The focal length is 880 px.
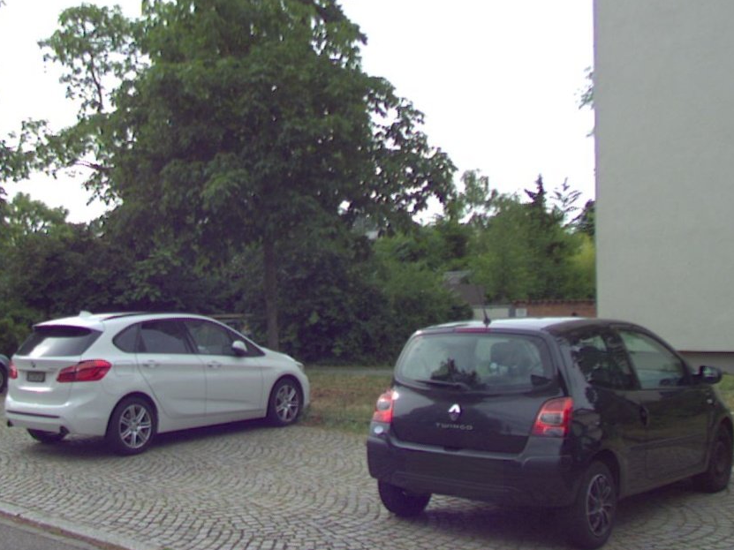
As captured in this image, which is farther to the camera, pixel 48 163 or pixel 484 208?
pixel 484 208

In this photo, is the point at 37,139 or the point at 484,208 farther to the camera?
the point at 484,208

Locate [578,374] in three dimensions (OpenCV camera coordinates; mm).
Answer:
(1285, 609, 5883)

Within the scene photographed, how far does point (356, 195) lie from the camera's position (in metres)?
13.9

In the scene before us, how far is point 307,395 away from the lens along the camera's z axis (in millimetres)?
11955

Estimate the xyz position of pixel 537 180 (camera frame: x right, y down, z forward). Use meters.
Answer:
(10.69, -5.93, 61.33)

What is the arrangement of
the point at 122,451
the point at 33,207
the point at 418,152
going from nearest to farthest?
the point at 122,451
the point at 418,152
the point at 33,207

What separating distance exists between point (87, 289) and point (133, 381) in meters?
19.2

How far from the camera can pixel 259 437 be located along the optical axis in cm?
1091

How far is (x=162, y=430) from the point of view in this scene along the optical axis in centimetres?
981

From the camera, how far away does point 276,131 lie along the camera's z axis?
44.3 ft

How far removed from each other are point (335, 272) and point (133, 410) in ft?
46.1

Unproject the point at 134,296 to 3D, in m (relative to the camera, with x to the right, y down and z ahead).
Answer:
(-6.95, 0.60, 25.87)

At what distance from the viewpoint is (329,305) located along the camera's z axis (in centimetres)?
2285

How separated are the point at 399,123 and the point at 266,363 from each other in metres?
5.45

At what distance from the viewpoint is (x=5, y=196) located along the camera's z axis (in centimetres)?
1815

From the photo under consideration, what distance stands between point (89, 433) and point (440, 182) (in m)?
7.63

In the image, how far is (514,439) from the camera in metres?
5.94

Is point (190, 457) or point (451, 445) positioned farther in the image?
point (190, 457)

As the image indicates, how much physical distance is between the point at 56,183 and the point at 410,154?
726 inches

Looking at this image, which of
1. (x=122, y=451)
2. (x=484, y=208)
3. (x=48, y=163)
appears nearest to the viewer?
(x=122, y=451)

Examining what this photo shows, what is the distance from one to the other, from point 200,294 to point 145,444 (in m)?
18.4

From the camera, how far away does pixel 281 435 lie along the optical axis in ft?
36.5
